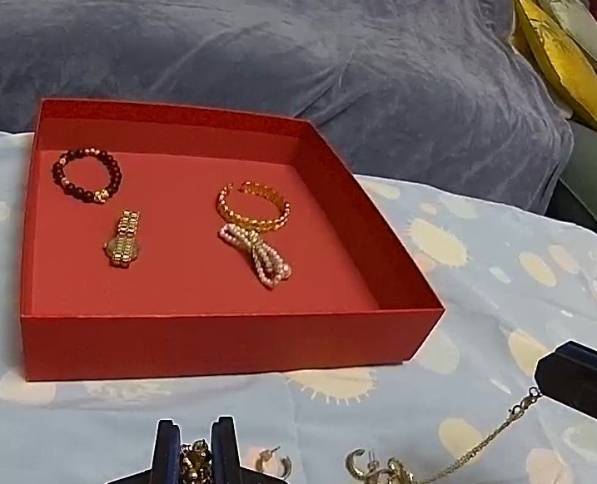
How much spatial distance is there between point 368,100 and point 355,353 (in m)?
0.750

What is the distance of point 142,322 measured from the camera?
0.741ft

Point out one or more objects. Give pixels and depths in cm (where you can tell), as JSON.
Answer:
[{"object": "necklace chain", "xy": [464, 459]}, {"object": "orange bead bracelet", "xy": [253, 205]}, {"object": "pearl bow", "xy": [264, 264], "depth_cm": 35.3}, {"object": "red box", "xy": [231, 334], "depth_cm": 25.2}, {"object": "dark bead bracelet", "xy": [87, 176]}]

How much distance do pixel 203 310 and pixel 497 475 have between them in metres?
0.215

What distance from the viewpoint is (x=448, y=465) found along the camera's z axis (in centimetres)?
28.0

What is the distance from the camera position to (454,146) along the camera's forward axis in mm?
1071

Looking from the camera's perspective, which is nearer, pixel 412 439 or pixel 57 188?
pixel 412 439

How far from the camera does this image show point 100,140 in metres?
0.403

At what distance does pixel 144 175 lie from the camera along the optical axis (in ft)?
1.322

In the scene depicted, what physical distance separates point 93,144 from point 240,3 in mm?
719

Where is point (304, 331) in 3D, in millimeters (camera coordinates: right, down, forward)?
(3, 47, 271)

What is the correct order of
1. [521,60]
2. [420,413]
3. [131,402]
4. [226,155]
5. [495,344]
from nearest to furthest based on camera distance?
[131,402] → [420,413] → [495,344] → [226,155] → [521,60]

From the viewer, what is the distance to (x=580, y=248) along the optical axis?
630 mm

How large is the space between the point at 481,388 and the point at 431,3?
1265 mm

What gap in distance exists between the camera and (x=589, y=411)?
6.77 inches

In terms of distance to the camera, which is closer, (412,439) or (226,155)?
(412,439)

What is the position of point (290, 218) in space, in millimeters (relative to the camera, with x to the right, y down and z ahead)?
(-6, -19, 420)

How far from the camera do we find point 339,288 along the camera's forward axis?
0.371 meters
